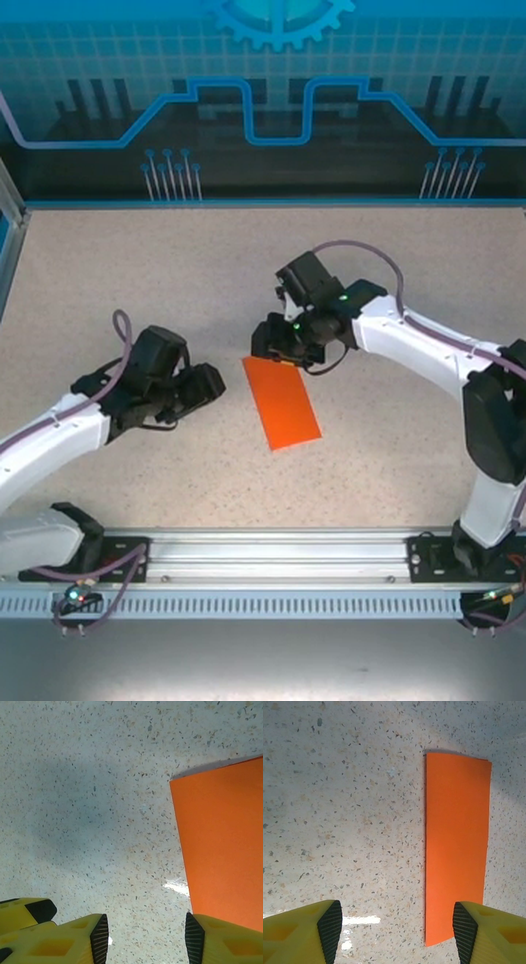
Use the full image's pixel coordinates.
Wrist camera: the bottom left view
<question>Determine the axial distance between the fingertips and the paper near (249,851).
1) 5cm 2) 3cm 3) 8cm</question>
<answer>3</answer>
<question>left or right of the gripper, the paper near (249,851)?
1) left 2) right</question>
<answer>2</answer>
